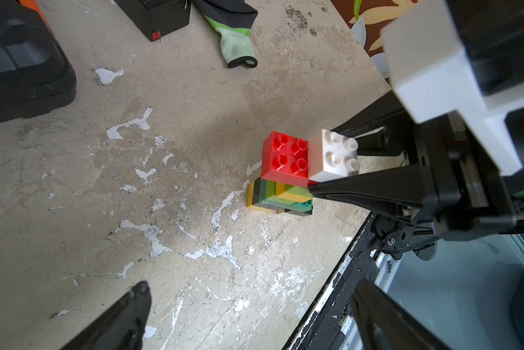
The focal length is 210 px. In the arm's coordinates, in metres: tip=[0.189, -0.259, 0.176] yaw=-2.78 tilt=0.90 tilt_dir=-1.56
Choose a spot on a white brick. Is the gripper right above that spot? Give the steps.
White brick: at (332, 156)
Spot straight below the gripper: (197, 271)
Error right in the picture: about 0.058 m
Error up in the picture: about 0.075 m
Picture right, in the arm's axes = (cos(yaw), sin(yaw)) = (cos(-2.78), sin(-2.78)) = (-0.935, -0.354)
Picture up, in the arm's axes = (-sin(yaw), cos(yaw)) = (0.354, -0.935)
Move = error right * picture right + error up * picture up = 0.058 * (-0.935, -0.354) + 0.075 * (0.354, -0.935) = (-0.028, -0.091) m
New position = tip + move = (0.189, -0.259) + (-0.028, -0.091) = (0.161, -0.350) m
Length of the move = sqrt((-0.028)^2 + (-0.091)^2) = 0.095 m
Lined up (within 0.02 m)? 0.095 >= 0.02, so no
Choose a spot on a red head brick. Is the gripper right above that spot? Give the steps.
Red head brick: at (285, 158)
Spot straight below the gripper: (197, 271)
Error right in the picture: about 0.035 m
Error up in the picture: about 0.080 m
Picture right, in the arm's axes = (cos(yaw), sin(yaw)) = (cos(-2.78), sin(-2.78)) = (-0.935, -0.354)
Picture up, in the arm's axes = (-sin(yaw), cos(yaw)) = (0.354, -0.935)
Move = error right * picture right + error up * picture up = 0.035 * (-0.935, -0.354) + 0.080 * (0.354, -0.935) = (-0.004, -0.087) m
New position = tip + move = (0.189, -0.259) + (-0.004, -0.087) = (0.185, -0.346) m
Length of the move = sqrt((-0.004)^2 + (-0.087)^2) = 0.087 m
Lined up (within 0.02 m)? 0.087 >= 0.02, so no
